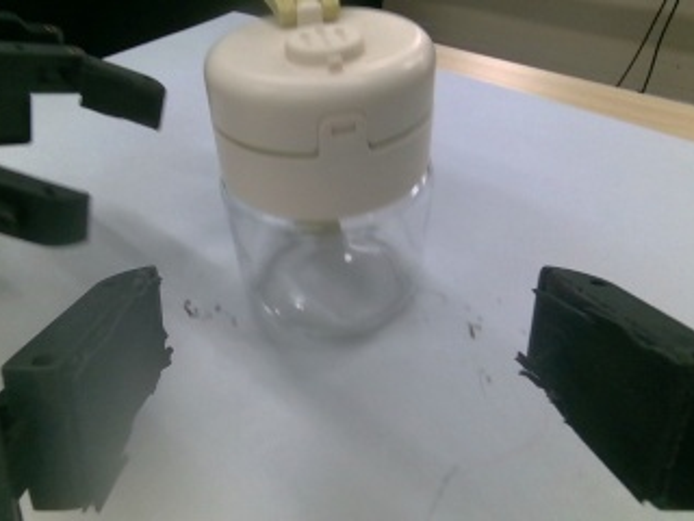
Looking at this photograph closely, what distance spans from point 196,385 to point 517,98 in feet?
1.03

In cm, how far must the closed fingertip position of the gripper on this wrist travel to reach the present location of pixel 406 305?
11.5

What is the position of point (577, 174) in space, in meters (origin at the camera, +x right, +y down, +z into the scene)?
(0.138, -0.052, 0.295)

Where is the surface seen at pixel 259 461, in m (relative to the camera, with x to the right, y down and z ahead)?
(-0.032, 0.073, 0.170)

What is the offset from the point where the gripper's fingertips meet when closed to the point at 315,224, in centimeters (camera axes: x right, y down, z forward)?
(-1.0, -1.9, 5.0)

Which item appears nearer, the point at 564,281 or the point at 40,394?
the point at 40,394

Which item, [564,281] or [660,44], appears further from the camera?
[660,44]

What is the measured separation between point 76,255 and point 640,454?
0.871 ft

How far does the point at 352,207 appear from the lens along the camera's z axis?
156 mm

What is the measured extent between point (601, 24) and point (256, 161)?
1.47 m

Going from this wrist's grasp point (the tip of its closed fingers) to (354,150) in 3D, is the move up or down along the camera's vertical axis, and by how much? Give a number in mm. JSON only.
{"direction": "up", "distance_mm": 40}

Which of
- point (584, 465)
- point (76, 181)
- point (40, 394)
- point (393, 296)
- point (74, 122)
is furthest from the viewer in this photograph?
point (74, 122)

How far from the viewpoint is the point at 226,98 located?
14.3 cm

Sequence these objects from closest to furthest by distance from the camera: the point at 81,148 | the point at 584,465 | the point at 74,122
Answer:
1. the point at 584,465
2. the point at 81,148
3. the point at 74,122

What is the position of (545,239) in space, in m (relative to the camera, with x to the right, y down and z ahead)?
(0.102, -0.011, 0.254)

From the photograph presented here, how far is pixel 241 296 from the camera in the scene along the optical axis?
0.23 m

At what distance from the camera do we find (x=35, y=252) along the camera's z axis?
0.25 meters

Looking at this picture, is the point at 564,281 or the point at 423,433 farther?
the point at 423,433

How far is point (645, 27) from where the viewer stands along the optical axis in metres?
1.25

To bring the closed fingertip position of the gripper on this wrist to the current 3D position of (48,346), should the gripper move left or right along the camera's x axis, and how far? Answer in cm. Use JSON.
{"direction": "left", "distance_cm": 4.2}

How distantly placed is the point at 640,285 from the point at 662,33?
4.343ft

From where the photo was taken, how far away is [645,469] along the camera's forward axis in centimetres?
7.4

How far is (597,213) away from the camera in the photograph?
26.9cm

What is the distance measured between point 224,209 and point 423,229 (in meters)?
0.12

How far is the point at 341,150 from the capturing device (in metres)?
0.14

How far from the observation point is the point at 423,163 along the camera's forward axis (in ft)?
0.56

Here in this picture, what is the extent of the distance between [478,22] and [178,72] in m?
1.32
